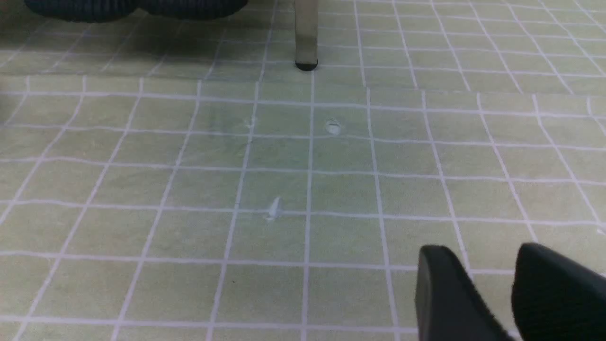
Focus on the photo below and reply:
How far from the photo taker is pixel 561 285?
96mm

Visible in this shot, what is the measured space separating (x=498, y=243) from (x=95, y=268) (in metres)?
0.246

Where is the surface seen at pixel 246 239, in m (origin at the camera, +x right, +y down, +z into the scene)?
(-0.036, 0.041, 0.269)

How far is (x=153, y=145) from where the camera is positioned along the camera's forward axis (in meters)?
0.329

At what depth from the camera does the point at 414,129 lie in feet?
1.144

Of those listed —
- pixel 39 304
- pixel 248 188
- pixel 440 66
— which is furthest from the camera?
pixel 440 66

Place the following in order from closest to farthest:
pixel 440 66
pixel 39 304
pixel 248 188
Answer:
1. pixel 39 304
2. pixel 248 188
3. pixel 440 66

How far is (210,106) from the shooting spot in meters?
0.364

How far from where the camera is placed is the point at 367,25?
478 mm

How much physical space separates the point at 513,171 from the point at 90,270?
0.959ft

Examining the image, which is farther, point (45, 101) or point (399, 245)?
point (45, 101)

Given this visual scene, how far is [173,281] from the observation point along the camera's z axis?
0.248 meters

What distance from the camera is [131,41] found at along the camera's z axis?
43.9cm

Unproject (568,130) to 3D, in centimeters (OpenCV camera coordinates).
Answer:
(21.5, -3.5, 35.0)

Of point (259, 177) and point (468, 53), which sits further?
point (468, 53)

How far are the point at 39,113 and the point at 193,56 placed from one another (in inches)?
5.69

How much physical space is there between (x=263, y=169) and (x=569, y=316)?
24.2 cm

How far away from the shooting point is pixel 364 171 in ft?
1.030

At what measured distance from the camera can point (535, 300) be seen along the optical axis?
10.2 centimetres

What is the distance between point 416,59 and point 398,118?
0.103 m

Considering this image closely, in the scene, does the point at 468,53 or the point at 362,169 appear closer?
the point at 362,169

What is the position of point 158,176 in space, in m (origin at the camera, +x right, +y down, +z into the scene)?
(-0.103, 0.002, 0.306)

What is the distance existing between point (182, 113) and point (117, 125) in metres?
0.051
